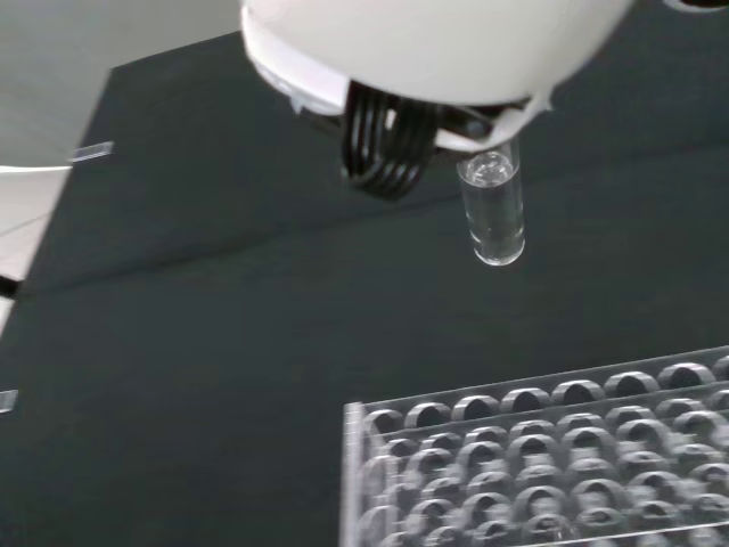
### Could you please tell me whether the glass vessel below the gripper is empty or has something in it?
It has some clear liquid in it.

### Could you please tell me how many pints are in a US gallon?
Eight pints

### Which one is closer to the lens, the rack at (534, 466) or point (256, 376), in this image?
rack at (534, 466)

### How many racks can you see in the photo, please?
There is one rack.

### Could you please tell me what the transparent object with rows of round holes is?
It is a clear plastic test tube rack.

